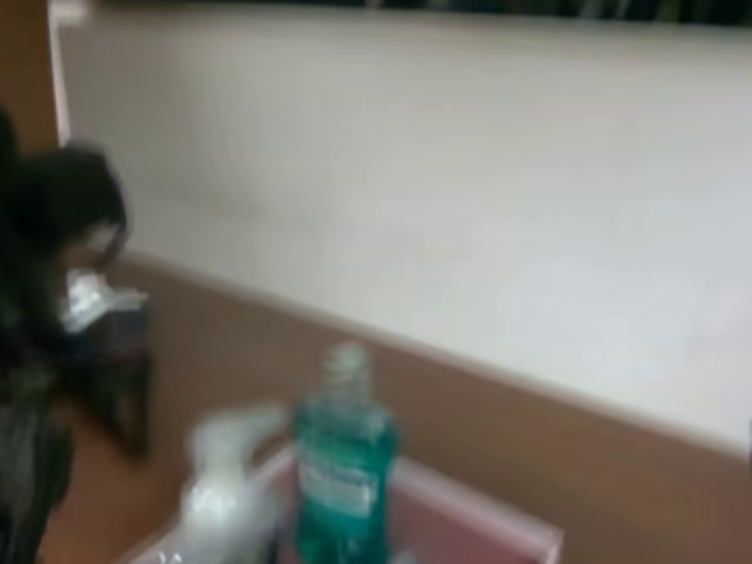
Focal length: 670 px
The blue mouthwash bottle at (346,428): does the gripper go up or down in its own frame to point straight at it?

down

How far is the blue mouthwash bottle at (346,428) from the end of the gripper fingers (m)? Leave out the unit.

0.370

